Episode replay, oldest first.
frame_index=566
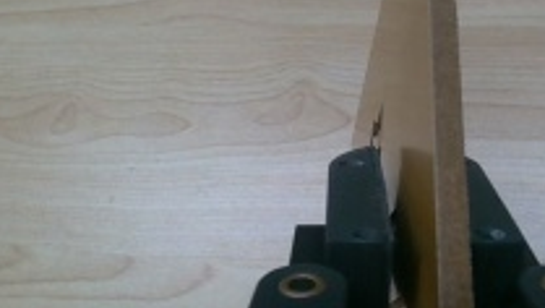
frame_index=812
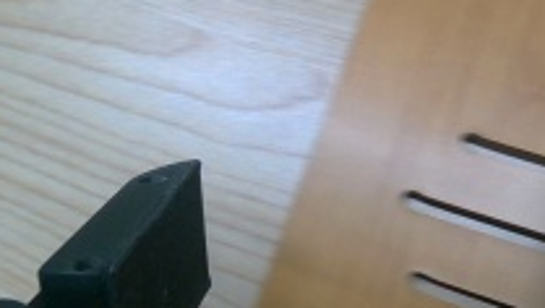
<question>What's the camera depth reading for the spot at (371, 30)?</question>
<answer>12.7 centimetres.</answer>
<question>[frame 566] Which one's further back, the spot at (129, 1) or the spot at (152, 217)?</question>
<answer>The spot at (129, 1).</answer>
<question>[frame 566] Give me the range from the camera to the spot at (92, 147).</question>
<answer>25.0 centimetres.</answer>
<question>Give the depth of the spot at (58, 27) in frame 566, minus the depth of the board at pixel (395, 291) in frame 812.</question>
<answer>16.8 centimetres.</answer>
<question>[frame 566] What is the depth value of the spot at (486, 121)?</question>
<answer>20.0 centimetres.</answer>
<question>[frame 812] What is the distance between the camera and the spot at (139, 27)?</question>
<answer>14.4 centimetres.</answer>
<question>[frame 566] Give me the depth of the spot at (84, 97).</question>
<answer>26.0 centimetres.</answer>
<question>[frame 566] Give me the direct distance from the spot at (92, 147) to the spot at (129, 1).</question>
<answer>7.1 centimetres.</answer>
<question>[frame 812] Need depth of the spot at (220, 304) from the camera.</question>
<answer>12.1 centimetres.</answer>
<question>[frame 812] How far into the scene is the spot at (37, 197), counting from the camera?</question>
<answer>13.9 centimetres.</answer>
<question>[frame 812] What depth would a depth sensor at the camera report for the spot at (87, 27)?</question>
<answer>14.8 centimetres.</answer>
